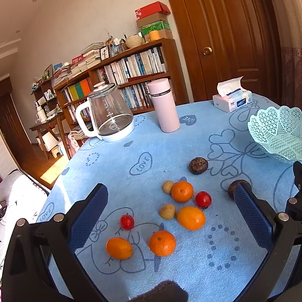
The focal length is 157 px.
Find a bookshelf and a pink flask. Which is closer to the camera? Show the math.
Bookshelf: pixel (120, 72), depth ≈ 126.8 cm
Pink flask: pixel (164, 108), depth ≈ 46.0 cm
Depths: 46.0 < 126.8
Answer: pink flask
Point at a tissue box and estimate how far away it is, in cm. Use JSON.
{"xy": [232, 98], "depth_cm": 49.4}
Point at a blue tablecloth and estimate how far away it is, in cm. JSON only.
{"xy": [126, 159], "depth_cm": 41.9}
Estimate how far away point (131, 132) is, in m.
0.555
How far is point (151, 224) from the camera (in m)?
0.241
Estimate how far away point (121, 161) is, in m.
0.420
